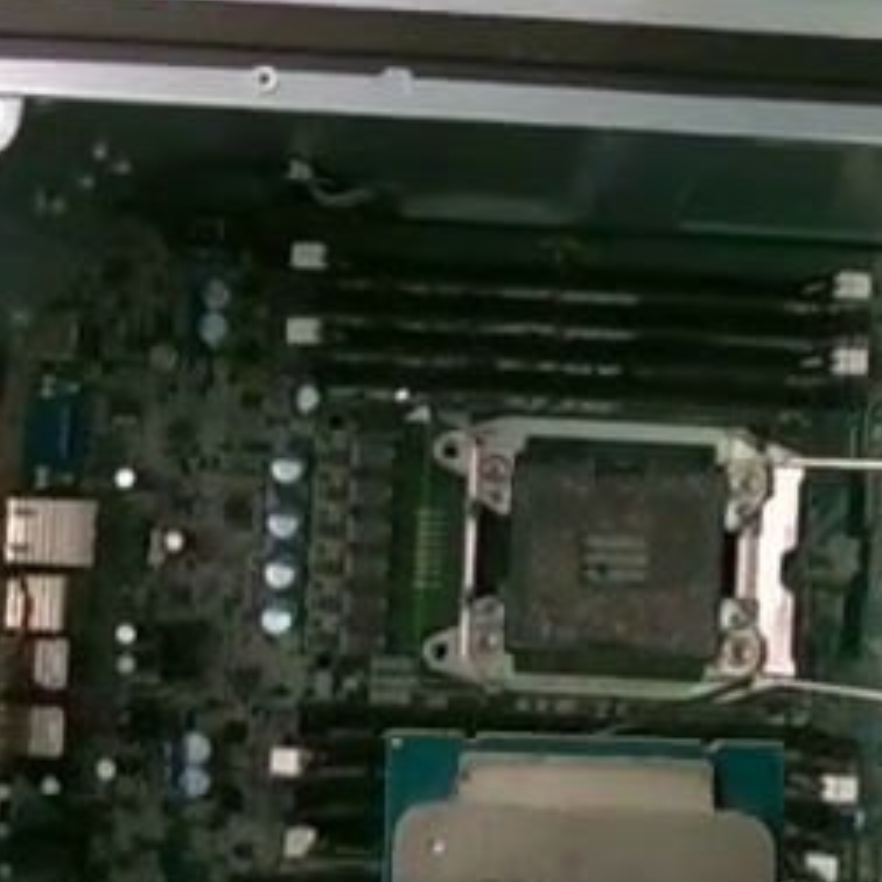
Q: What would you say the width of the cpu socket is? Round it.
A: 3 inches
